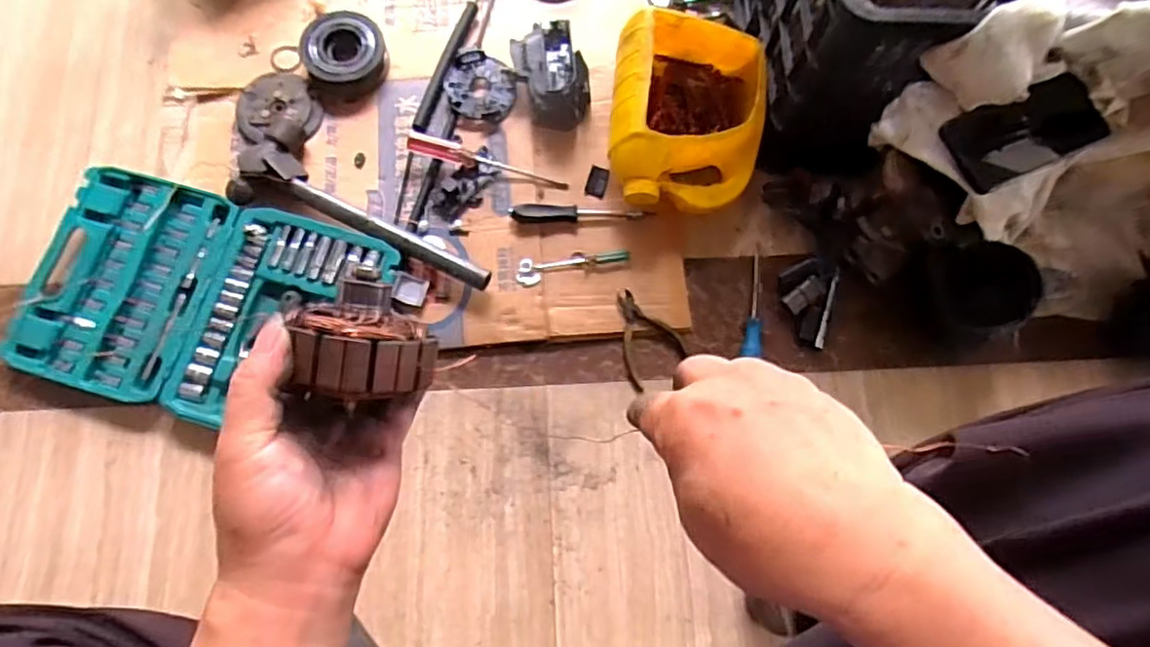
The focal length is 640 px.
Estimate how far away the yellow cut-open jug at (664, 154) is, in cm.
75.7
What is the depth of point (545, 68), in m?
0.766
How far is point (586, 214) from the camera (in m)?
0.763
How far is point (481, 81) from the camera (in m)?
0.808
